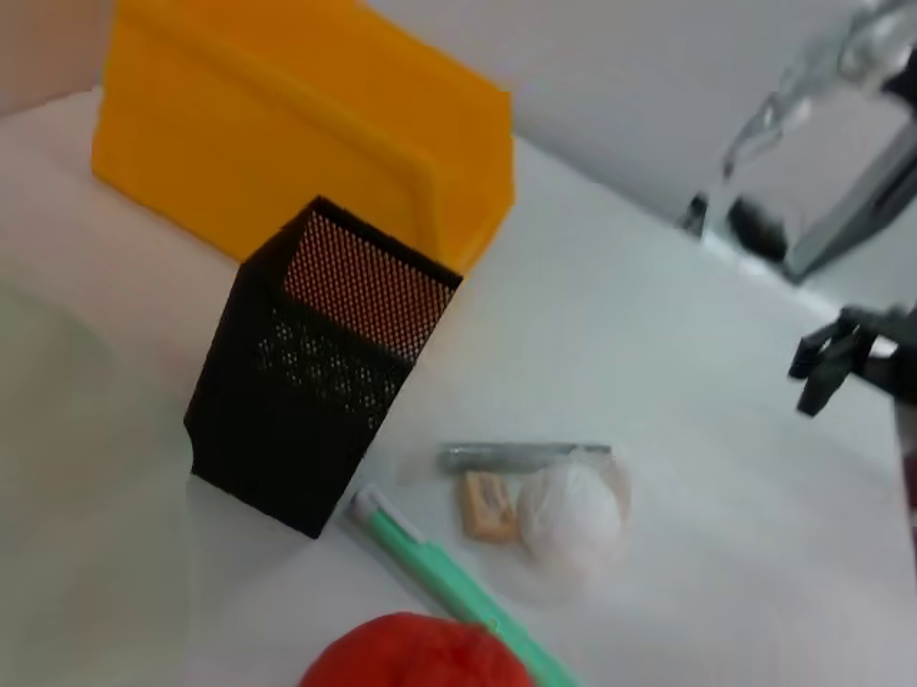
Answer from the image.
Which has the larger depth value, the art knife or the pen holder?
Answer: The art knife.
how wide the pen holder is?
Answer: Approx. 6.9 centimeters.
Actual length of the pen holder, please.
Answer: Approx. 12.6 centimeters.
Length of the straight line joining the pen holder @ x=323, y=365 and the trash can @ x=303, y=129?
Answer: Approx. 15.5 centimeters.
